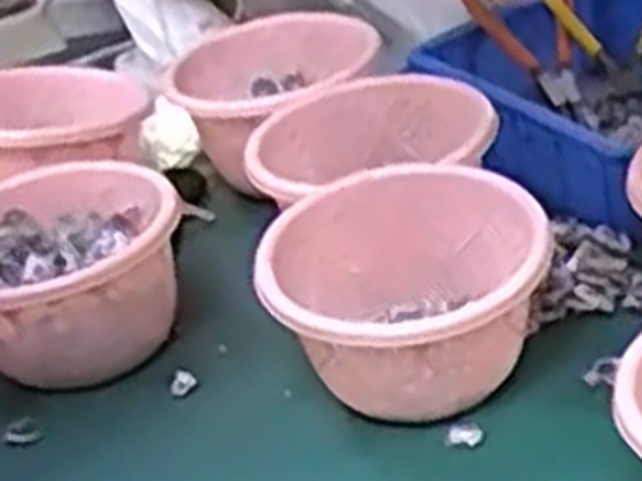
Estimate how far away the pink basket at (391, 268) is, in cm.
69.7
